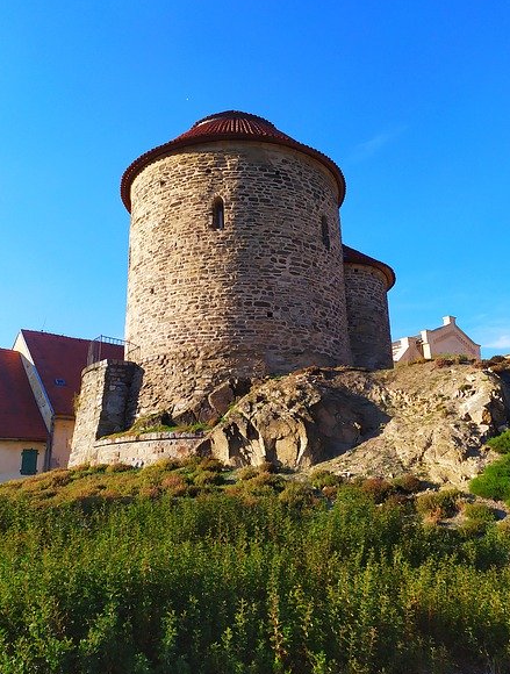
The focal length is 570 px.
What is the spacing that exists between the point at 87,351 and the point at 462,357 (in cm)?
1929

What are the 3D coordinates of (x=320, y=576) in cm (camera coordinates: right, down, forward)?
(71, 261, 627)

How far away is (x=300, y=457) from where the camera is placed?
45.1 ft

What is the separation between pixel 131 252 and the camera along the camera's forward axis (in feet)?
65.1

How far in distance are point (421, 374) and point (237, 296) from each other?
19.2 feet

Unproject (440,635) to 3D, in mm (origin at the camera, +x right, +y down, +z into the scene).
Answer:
(1872, 2999, 5812)

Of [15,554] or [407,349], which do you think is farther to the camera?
[407,349]

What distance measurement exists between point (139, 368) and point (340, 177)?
33.0ft

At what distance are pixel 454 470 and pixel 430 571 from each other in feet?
18.7

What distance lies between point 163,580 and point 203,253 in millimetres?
13362

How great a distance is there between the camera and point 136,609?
16.5ft

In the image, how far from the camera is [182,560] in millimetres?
5750

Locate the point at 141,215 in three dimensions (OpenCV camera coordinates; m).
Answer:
(-3.92, -4.18, 19.50)

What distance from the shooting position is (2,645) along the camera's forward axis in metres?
4.33

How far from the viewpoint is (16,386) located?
87.0ft

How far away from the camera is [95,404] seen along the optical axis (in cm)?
1781

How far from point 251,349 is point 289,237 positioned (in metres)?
3.93

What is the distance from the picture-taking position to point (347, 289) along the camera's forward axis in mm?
23111

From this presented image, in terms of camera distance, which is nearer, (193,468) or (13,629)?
(13,629)

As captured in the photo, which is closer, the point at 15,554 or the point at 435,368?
the point at 15,554

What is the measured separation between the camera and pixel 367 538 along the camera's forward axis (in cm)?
820

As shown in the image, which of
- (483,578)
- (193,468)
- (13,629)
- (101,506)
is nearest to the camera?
(13,629)

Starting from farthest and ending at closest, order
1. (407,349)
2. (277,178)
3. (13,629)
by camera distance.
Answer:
(407,349) > (277,178) > (13,629)
